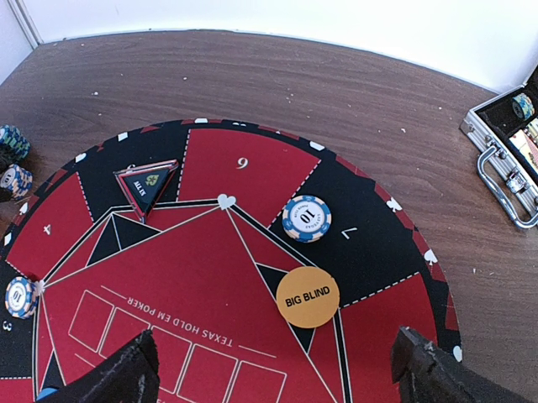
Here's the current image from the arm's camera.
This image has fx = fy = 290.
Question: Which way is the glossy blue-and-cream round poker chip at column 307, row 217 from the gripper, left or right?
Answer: right

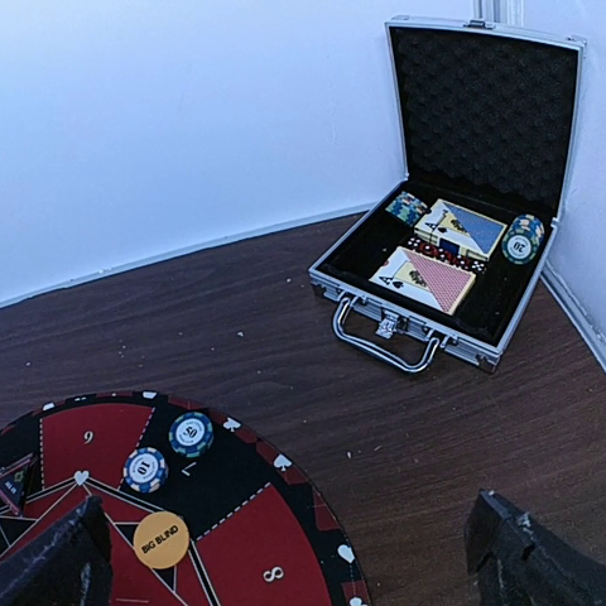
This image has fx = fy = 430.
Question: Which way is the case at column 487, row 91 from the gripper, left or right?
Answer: right

